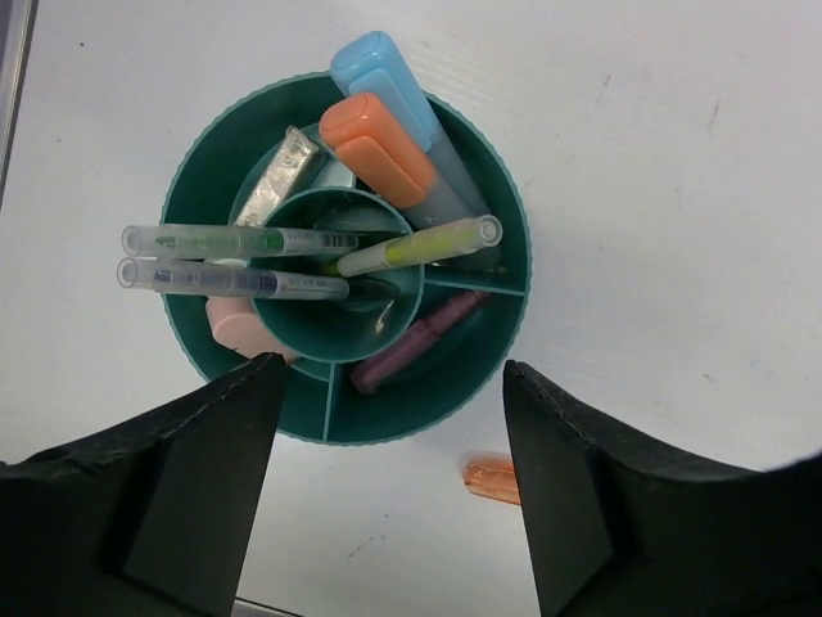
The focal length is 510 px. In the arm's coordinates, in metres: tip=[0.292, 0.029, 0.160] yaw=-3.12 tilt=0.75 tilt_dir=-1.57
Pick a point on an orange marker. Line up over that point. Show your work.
Orange marker: at (373, 148)
Spot straight below the gripper: (392, 348)
Error right in the picture ≈ -0.006 m
Error up in the picture ≈ 0.068 m
Picture right, in the arm's axes = (cos(yaw), sin(yaw)) = (cos(-3.12), sin(-3.12)) = (-1.000, -0.022)
Picture up, in the arm's axes = (-sin(yaw), cos(yaw)) = (0.022, -1.000)
Move = error right · picture right + error up · picture up = -0.006 · (-1.000, -0.022) + 0.068 · (0.022, -1.000) = (0.007, -0.068) m
New position = tip + move = (0.292, 0.029) + (0.007, -0.068) = (0.299, -0.039) m
Length of the move = √(0.007² + (-0.068)²) = 0.068 m
Lined up before the move (within 0.02 m)? 0.068 ≥ 0.02, so no
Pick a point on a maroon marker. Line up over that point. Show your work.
Maroon marker: at (418, 337)
Spot straight below the gripper: (392, 348)
Error right in the picture ≈ 0.012 m
Error up in the picture ≈ -0.008 m (as if seen from straight overhead; perspective puts the point's pixel above the landing spot)
Picture right, in the arm's axes = (cos(yaw), sin(yaw)) = (cos(-3.12), sin(-3.12)) = (-1.000, -0.022)
Picture up, in the arm's axes = (-sin(yaw), cos(yaw)) = (0.022, -1.000)
Move = error right · picture right + error up · picture up = 0.012 · (-1.000, -0.022) + (-0.008) · (0.022, -1.000) = (-0.012, 0.008) m
New position = tip + move = (0.292, 0.029) + (-0.012, 0.008) = (0.280, 0.037) m
Length of the move = √((-0.012)² + 0.008²) = 0.014 m
Lined up before the move (within 0.02 m)? 0.014 < 0.02, so yes
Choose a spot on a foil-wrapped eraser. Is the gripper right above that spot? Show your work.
Foil-wrapped eraser: at (283, 174)
Spot straight below the gripper: (392, 348)
Error right in the picture ≈ -0.051 m
Error up in the picture ≈ 0.068 m
Picture right, in the arm's axes = (cos(yaw), sin(yaw)) = (cos(-3.12), sin(-3.12)) = (-1.000, -0.022)
Picture up, in the arm's axes = (-sin(yaw), cos(yaw)) = (0.022, -1.000)
Move = error right · picture right + error up · picture up = -0.051 · (-1.000, -0.022) + 0.068 · (0.022, -1.000) = (0.052, -0.067) m
New position = tip + move = (0.292, 0.029) + (0.052, -0.067) = (0.344, -0.038) m
Length of the move = √(0.052² + (-0.067)²) = 0.085 m
Lined up (within 0.02 m)? 0.085 ≥ 0.02, so no
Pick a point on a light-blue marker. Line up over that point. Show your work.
Light-blue marker: at (385, 90)
Spot straight below the gripper: (392, 348)
Error right in the picture ≈ -0.002 m
Error up in the picture ≈ 0.087 m
Picture right, in the arm's axes = (cos(yaw), sin(yaw)) = (cos(-3.12), sin(-3.12)) = (-1.000, -0.022)
Picture up, in the arm's axes = (-sin(yaw), cos(yaw)) = (0.022, -1.000)
Move = error right · picture right + error up · picture up = -0.002 · (-1.000, -0.022) + 0.087 · (0.022, -1.000) = (0.004, -0.087) m
New position = tip + move = (0.292, 0.029) + (0.004, -0.087) = (0.296, -0.058) m
Length of the move = √(0.004² + (-0.087)²) = 0.087 m
Lined up before the move (within 0.02 m)? 0.087 ≥ 0.02, so no
